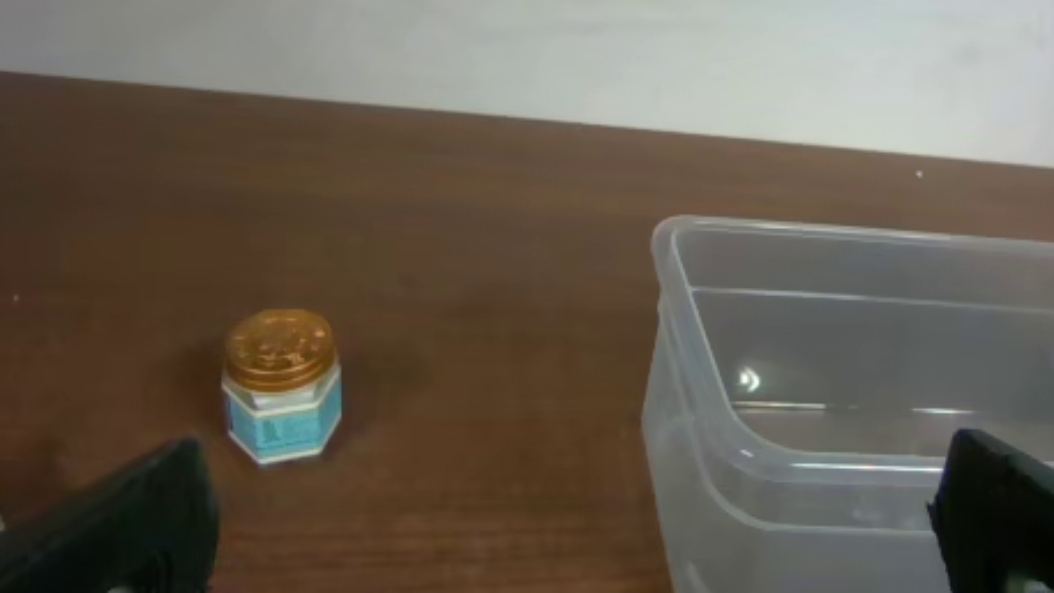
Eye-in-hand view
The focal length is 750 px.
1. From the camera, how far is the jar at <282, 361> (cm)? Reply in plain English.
The jar at <282, 361> is at a depth of 27.7 cm.
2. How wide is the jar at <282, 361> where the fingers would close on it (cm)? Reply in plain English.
For the jar at <282, 361>, the width is 4.2 cm.
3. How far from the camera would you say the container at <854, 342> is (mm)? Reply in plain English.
The container at <854, 342> has a depth from the camera of 350 mm.
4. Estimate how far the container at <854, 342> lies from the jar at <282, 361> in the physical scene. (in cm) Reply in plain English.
Straight-line distance, the jar at <282, 361> to the container at <854, 342>: 25.0 cm.
